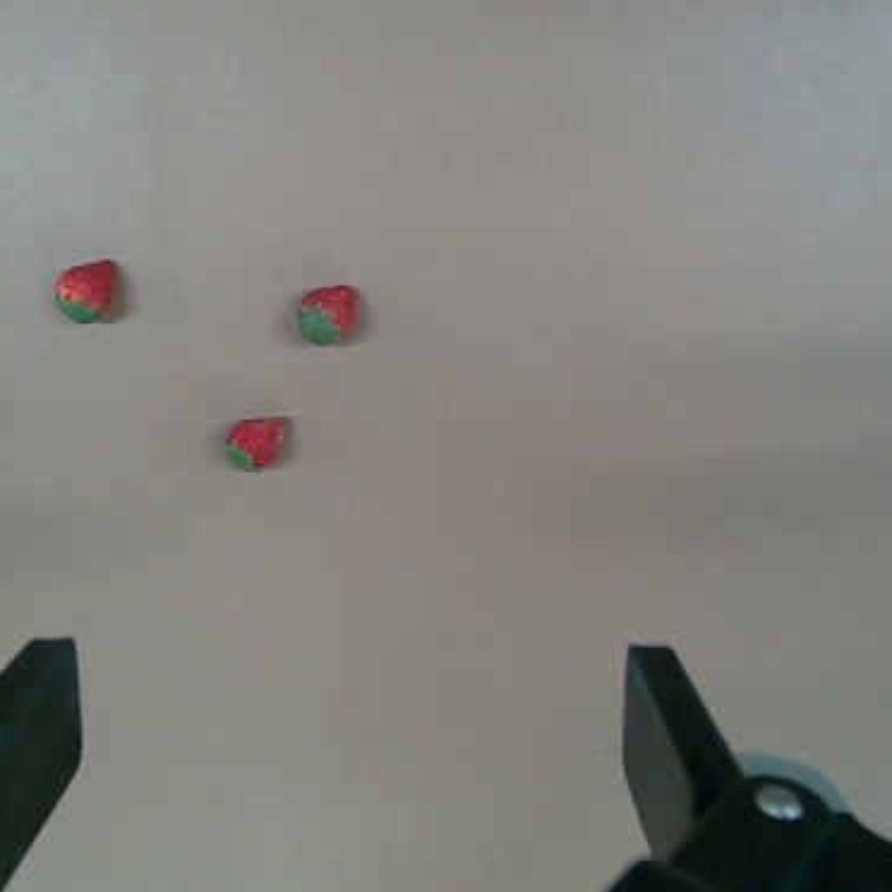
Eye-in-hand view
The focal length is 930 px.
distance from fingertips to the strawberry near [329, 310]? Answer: ~367 mm
